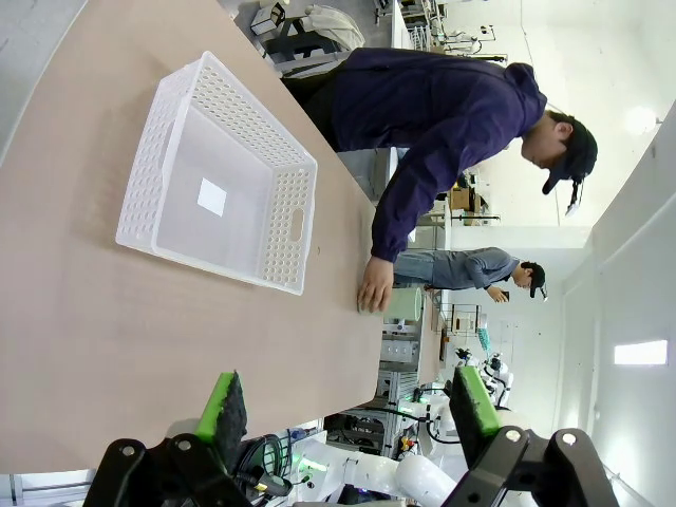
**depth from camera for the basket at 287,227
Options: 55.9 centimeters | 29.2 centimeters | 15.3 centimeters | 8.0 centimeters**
55.9 centimeters

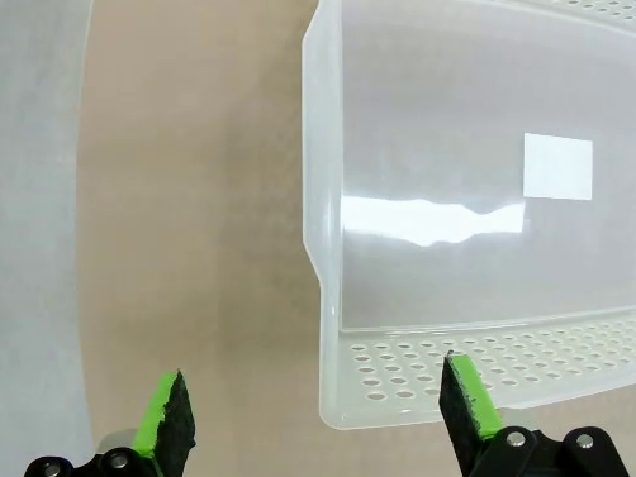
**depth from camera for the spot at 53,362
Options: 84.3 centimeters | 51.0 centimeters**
84.3 centimeters

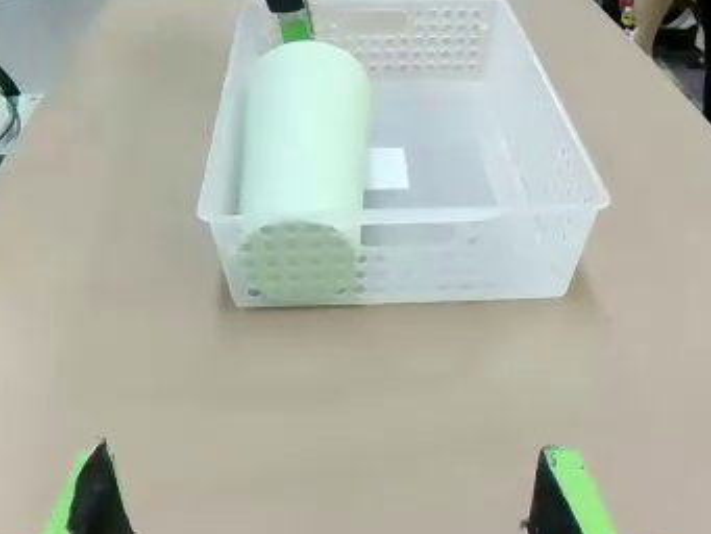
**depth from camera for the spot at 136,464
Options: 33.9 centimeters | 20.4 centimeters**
33.9 centimeters

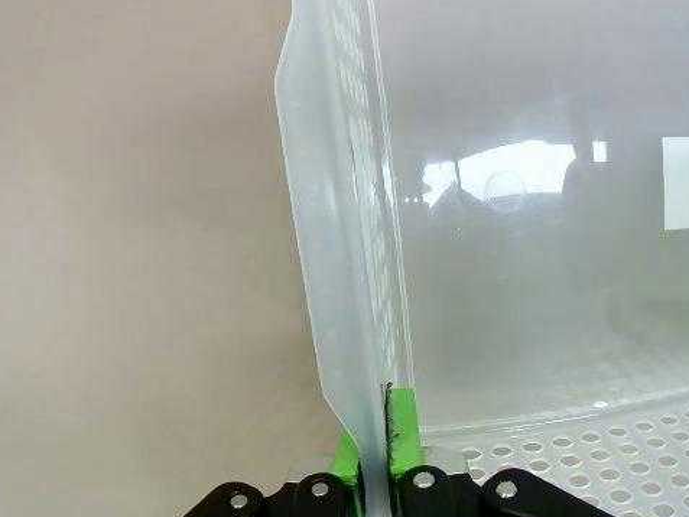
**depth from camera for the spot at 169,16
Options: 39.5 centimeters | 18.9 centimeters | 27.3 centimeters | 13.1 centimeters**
18.9 centimeters

